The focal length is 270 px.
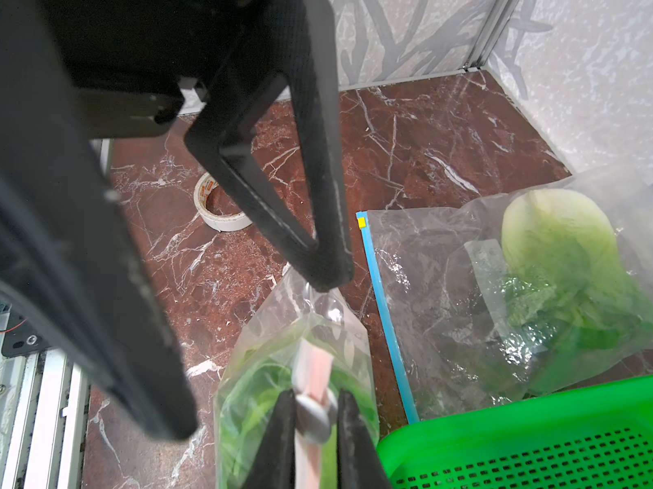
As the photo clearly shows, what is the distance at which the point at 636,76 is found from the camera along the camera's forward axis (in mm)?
398

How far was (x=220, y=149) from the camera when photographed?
101mm

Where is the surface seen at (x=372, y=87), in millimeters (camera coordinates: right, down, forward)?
(85, -276, 526)

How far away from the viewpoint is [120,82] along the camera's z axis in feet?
0.249

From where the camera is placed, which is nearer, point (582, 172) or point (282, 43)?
point (282, 43)

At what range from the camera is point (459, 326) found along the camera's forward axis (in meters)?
0.337

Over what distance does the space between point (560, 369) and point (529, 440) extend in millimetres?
77

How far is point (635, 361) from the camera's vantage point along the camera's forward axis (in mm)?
335

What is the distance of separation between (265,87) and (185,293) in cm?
30.9

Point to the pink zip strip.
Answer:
(313,363)

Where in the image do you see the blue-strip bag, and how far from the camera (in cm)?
[439,296], 35.2 cm

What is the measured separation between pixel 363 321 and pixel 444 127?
35.7cm

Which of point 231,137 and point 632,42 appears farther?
point 632,42

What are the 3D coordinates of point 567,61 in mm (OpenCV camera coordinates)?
(392, -278, 471)

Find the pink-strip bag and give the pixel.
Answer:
(254, 382)

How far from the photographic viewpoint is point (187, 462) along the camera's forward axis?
0.260 meters

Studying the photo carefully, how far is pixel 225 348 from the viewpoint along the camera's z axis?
308 millimetres

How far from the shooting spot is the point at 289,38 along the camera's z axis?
0.246 feet

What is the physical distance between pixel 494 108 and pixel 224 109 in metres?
0.580

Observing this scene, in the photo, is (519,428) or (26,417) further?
(26,417)
